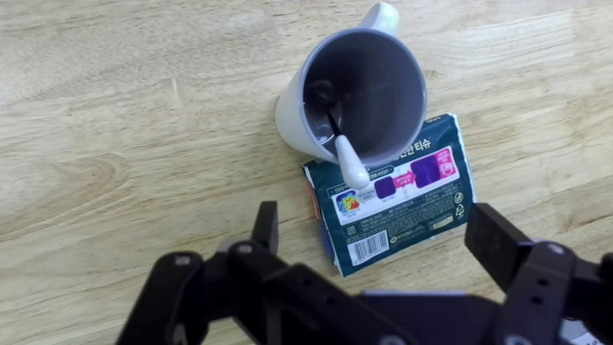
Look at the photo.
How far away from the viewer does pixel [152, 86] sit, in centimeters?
29.8cm
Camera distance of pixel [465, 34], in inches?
14.6in
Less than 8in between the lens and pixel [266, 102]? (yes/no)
no
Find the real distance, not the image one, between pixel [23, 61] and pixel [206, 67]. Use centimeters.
13.7cm
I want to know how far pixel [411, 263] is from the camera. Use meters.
0.376m
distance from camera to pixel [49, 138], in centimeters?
28.2cm
